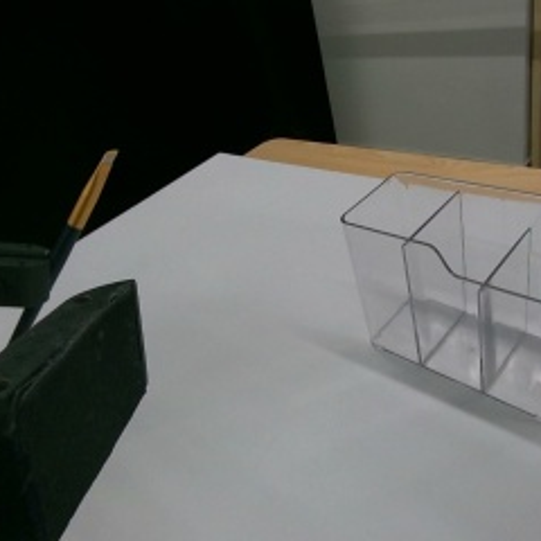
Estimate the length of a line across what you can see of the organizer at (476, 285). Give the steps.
True size ≈ 11.1 cm
Edges: (442, 374), (488, 188)
Size in pixels = √((488 − 442)² + (374 − 188)²) = 192 px
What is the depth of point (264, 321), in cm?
37.8
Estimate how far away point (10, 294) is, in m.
0.229
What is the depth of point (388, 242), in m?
0.255
